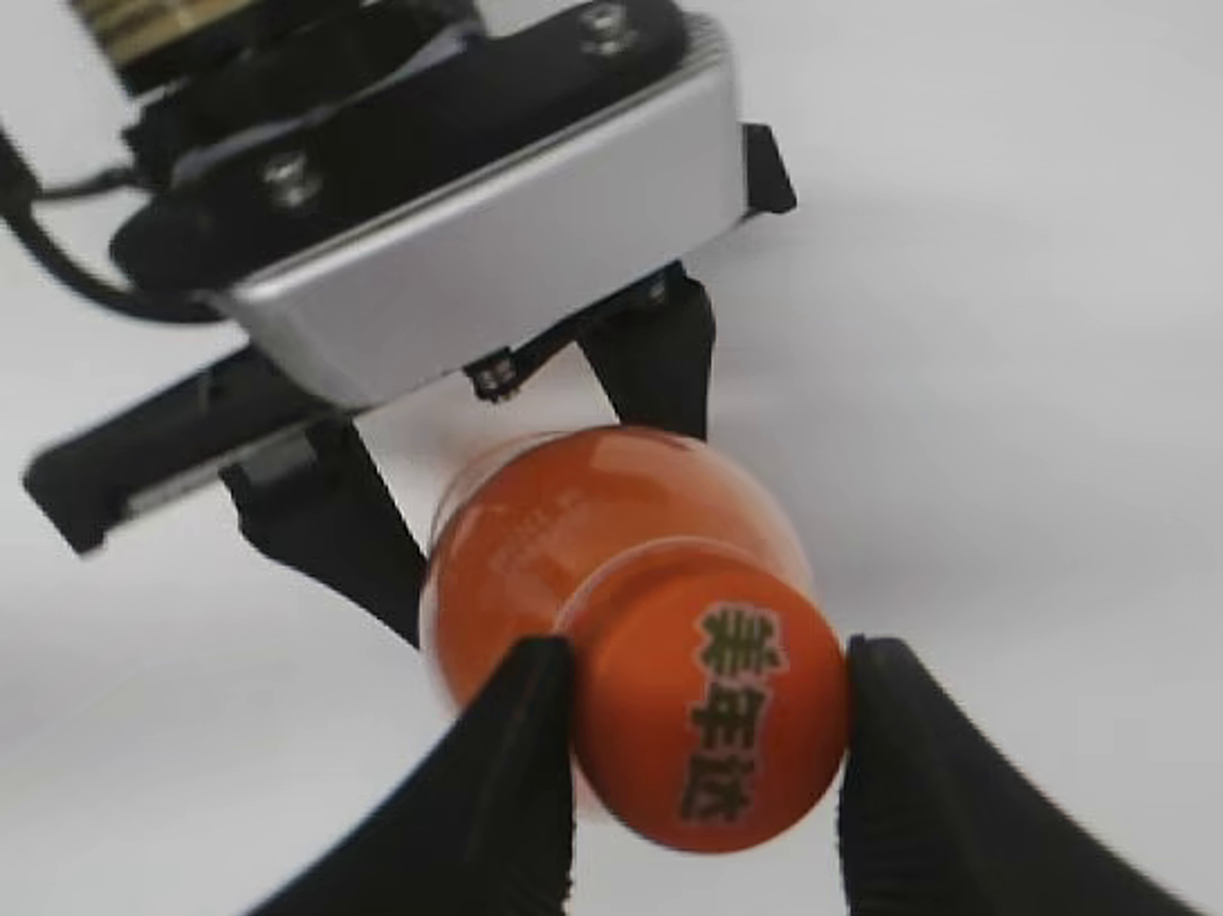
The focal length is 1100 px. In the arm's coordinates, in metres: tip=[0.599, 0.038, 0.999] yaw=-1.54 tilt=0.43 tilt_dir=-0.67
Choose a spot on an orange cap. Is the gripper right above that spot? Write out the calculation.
Orange cap: pixel (712, 703)
Going straight down, the gripper lands at: (712, 728)
Gap right in the picture ≈ -0.004 m
Gap up in the picture ≈ 0.006 m
Picture right, in the arm's axes = (cos(yaw), sin(yaw)) = (cos(-1.54), sin(-1.54)) = (0.031, -1.000)
Picture up, in the arm's axes = (-sin(yaw), cos(yaw)) = (1.000, 0.031)
Move = gap right × picture right + gap up × picture up = -0.004 × (0.031, -1.000) + 0.006 × (1.000, 0.031) = (0.006, 0.004) m
New position = tip + move = (0.599, 0.038) + (0.006, 0.004) = (0.605, 0.042) m
Distance to move = √(0.006² + 0.004²) = 0.007 m
Lined up (within 0.02 m)? 0.007 < 0.02, so yes
